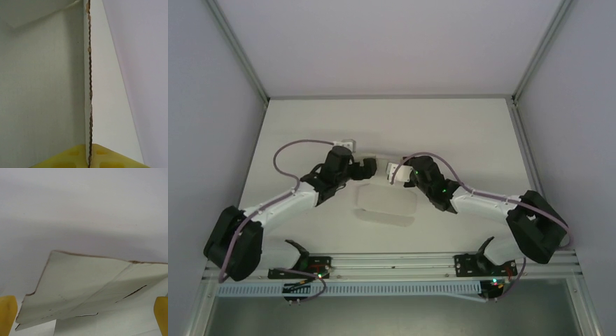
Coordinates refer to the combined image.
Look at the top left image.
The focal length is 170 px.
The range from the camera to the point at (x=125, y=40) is 51 cm.
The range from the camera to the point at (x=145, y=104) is 49 cm.
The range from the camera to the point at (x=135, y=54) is 50 cm.
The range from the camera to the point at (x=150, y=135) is 49 cm.
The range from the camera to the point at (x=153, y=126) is 49 cm.
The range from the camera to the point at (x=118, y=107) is 44 cm.
